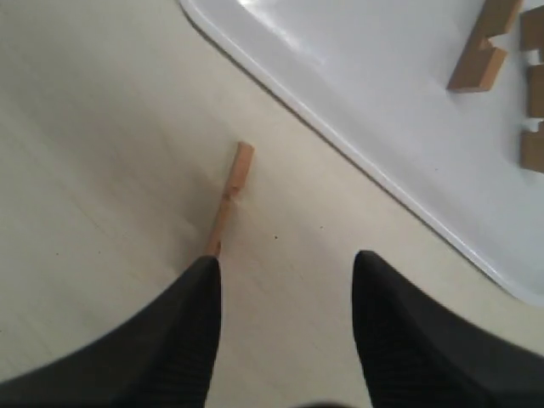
Prompt: Which one is closer up, point x=337, y=344 or point x=62, y=48?
Response: point x=62, y=48

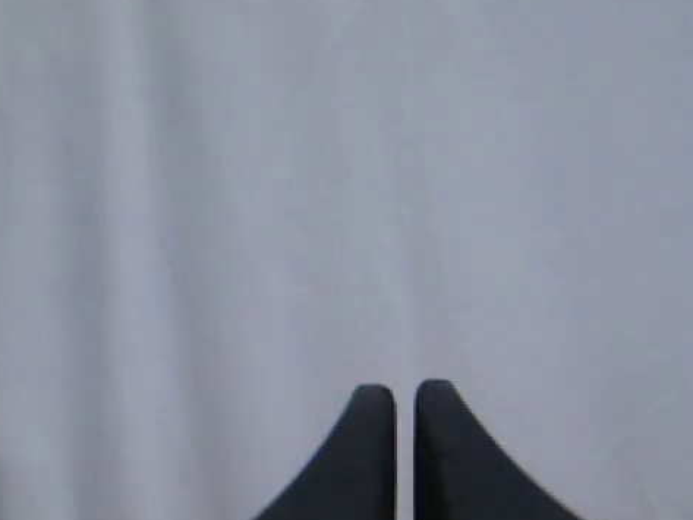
Prompt: Which one is closer up, point x=684, y=342 or point x=88, y=399?
Response: point x=684, y=342

